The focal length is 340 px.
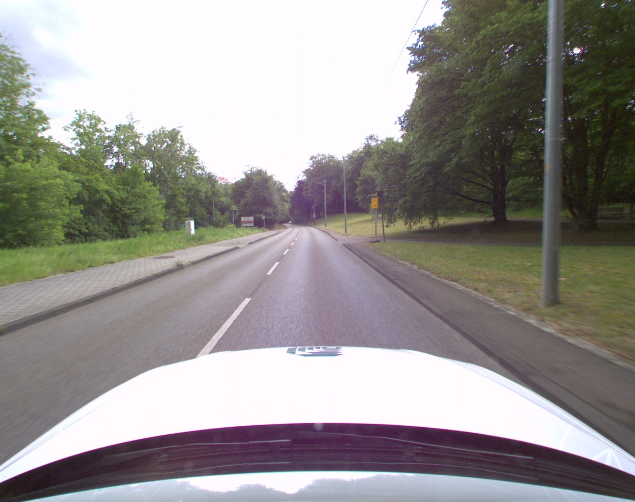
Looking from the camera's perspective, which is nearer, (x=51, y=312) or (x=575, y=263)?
(x=51, y=312)

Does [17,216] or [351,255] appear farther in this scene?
[17,216]

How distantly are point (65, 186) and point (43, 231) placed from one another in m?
4.13

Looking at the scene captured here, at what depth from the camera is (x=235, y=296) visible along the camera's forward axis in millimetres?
7150

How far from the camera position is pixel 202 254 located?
54.1 ft

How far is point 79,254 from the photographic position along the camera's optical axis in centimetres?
1384

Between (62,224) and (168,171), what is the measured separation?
111 feet

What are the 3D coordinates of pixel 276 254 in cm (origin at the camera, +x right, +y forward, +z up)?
(-198, 1614, -14)

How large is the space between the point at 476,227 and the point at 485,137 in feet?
28.0

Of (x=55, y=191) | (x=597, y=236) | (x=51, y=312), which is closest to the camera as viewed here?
(x=51, y=312)

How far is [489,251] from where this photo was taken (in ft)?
36.1

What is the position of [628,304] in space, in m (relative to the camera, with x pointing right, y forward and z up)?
(4.17, 4.70, -0.69)

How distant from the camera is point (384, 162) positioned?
949 inches

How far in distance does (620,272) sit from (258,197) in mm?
68271

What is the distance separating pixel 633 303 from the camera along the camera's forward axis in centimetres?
466

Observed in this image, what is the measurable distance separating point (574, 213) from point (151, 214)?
4421 centimetres

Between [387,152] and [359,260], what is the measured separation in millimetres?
13075

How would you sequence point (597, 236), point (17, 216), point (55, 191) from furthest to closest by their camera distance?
point (55, 191) > point (17, 216) > point (597, 236)

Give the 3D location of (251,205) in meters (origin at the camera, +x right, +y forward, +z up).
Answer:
(-15.34, 76.17, 10.39)

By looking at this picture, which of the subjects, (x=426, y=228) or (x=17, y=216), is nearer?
(x=17, y=216)

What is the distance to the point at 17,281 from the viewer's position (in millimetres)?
8813

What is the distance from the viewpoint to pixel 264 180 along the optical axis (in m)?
72.9

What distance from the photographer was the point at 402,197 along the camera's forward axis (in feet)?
93.2
